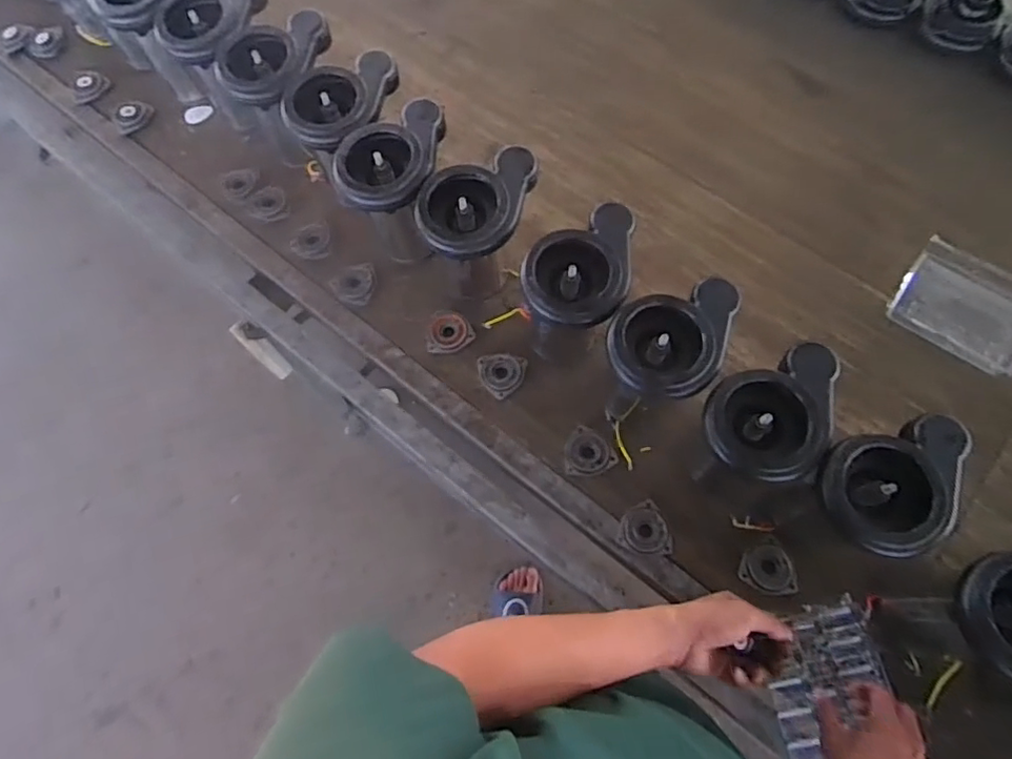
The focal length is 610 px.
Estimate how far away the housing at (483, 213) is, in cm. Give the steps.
Endpoints: (475, 164), (475, 298)
Physical size: about 18.0 cm
Size in the image = 298 - 164 = 134 px
Distance from the camera = focal length * physical size / size in the image = 610 * 18.0 / 134 = 81.9 cm
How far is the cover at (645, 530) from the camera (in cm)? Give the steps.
Endpoints: (646, 500), (646, 554)
Physical size: about 6.9 cm
Size in the image = 554 - 500 = 54 px
Distance from the camera = focal length * physical size / size in the image = 610 * 6.9 / 54 = 77.9 cm
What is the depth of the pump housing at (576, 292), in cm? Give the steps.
Endpoints: (634, 220), (532, 346)
Physical size: about 20.8 cm
Size in the image = sqrt((634 - 532)^2 + (346 - 220)^2) = 162 px
Distance from the camera = focal length * physical size / size in the image = 610 * 20.8 / 162 = 78.3 cm
